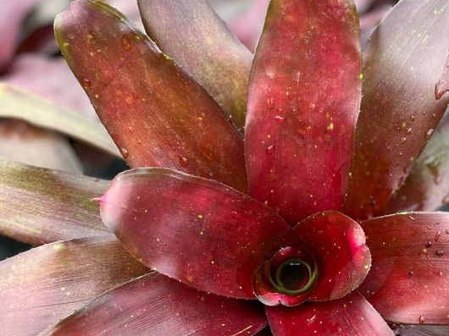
[INFO] sensor-to-central cup of rosette at pixel (315, 261) distance: 44.9cm
[INFO] the spot at pixel (275, 87) depth: 41.8cm
[INFO] the spot at pixel (130, 310) depth value: 42.0cm
[INFO] Euclidean the spot at pixel (130, 310)–the central cup of rosette at pixel (315, 261): 8.9cm
[INFO] lens-to-spot at pixel (199, 156) distance: 44.4cm
[INFO] true distance the spot at pixel (275, 87) to the spot at pixel (358, 264): 8.6cm
